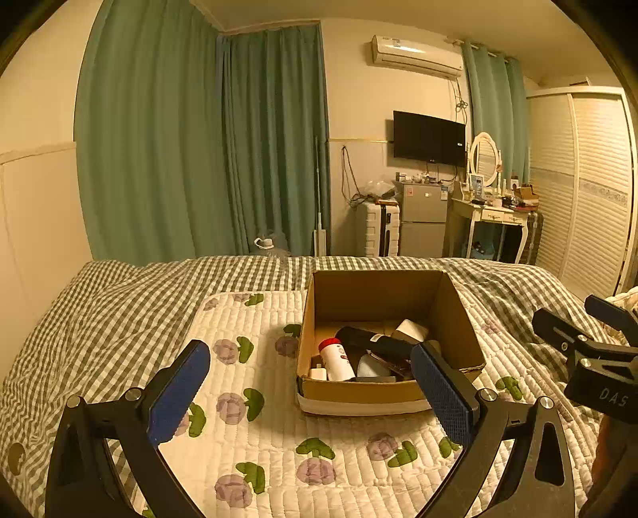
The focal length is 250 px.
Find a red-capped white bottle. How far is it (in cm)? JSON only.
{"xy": [331, 349], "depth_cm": 34.5}
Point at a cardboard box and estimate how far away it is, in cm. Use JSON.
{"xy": [373, 301], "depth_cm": 40.3}
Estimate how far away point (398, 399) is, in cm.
23.9
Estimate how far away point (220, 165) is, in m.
1.922
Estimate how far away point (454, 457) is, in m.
0.202
